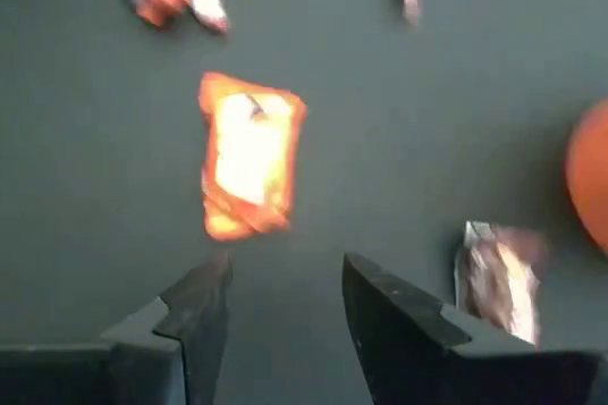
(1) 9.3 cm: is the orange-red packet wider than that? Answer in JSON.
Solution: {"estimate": false}
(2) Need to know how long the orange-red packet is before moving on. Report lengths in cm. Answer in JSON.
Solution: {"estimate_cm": 7.7}
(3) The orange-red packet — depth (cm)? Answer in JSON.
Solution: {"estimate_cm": 18.0}
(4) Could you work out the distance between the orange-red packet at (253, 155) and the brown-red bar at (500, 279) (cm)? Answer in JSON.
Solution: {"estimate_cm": 13.6}
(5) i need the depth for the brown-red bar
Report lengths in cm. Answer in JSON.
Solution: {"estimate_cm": 18.0}
